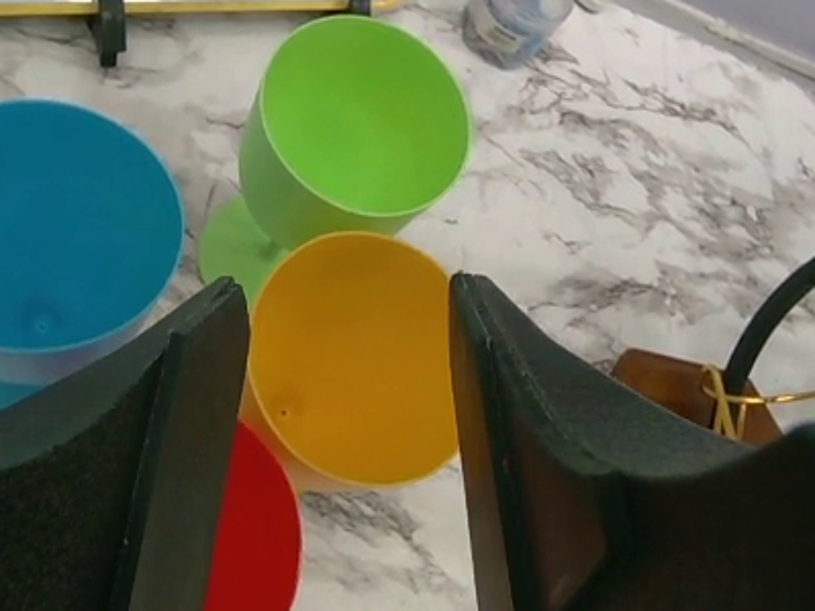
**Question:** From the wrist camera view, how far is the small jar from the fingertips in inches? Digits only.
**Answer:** 15.7

